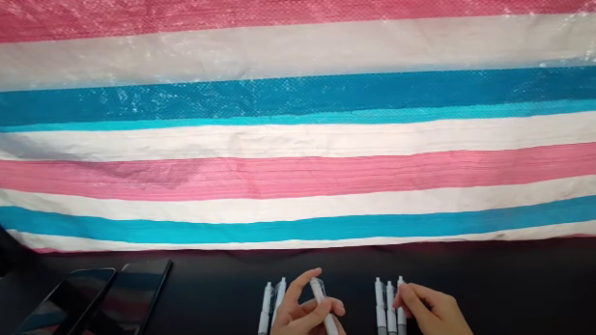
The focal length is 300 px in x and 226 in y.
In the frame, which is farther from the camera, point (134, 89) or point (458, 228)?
point (458, 228)

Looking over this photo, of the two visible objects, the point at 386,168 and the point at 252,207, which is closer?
the point at 386,168

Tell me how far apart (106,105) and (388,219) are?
390 millimetres

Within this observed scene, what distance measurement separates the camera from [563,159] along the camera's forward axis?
0.356 metres

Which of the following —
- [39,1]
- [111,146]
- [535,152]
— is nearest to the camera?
[39,1]

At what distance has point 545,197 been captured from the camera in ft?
1.329

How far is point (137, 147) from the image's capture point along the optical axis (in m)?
0.414

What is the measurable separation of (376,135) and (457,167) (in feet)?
0.417

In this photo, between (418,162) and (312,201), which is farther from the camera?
(312,201)

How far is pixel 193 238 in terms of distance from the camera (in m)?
0.485

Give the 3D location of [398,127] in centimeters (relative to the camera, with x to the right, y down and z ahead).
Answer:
(11.4, -5.9, 33.2)

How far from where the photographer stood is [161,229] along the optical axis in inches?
19.01

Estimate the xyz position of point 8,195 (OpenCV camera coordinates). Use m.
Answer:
(-0.431, 0.056, 0.511)

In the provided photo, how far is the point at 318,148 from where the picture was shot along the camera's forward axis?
1.196 ft

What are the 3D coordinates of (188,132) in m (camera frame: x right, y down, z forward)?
(-0.132, -0.057, 0.395)

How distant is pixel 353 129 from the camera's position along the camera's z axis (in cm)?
33.7

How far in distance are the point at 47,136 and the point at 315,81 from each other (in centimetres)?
37.0

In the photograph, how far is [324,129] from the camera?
345 millimetres

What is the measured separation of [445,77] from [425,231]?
0.302 meters

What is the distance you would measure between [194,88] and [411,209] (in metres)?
0.329

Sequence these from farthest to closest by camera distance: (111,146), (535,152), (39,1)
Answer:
(111,146), (535,152), (39,1)

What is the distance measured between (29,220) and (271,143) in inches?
18.51

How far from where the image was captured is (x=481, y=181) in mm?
379
